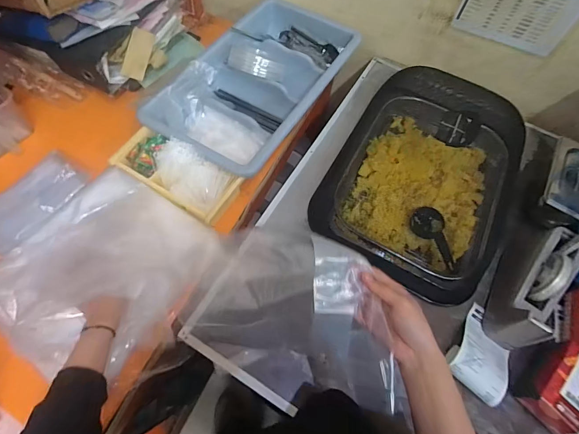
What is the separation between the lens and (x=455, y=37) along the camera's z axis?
2.355 feet

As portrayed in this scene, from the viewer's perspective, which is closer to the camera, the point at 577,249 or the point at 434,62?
the point at 577,249

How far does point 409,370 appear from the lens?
1.285 feet

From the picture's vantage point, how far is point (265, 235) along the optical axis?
621mm

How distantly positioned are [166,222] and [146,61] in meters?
0.399

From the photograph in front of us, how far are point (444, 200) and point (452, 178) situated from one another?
2.17 inches

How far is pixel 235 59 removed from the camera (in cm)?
73.9

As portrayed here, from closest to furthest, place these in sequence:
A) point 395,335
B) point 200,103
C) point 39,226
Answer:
1. point 395,335
2. point 39,226
3. point 200,103

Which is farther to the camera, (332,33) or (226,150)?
(332,33)

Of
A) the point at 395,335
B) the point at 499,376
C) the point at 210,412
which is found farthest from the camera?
the point at 210,412

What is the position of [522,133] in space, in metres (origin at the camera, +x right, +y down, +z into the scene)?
(0.445, -0.162, 0.640)

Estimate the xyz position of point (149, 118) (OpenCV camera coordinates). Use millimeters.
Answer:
(-275, -196, 655)

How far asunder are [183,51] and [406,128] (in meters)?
0.596

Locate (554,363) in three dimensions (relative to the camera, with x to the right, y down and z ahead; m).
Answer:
(0.380, 0.207, 0.512)

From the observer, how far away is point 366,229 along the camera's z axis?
626 mm

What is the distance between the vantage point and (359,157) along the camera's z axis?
0.665 meters

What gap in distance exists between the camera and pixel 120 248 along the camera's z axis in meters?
0.545

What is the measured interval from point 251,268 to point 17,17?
2.259ft

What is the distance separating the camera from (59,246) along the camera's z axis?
58.1 centimetres

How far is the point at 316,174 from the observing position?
69.3 cm

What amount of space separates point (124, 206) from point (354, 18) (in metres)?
0.681

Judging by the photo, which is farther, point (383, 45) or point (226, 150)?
point (383, 45)

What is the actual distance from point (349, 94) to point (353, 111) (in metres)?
0.064
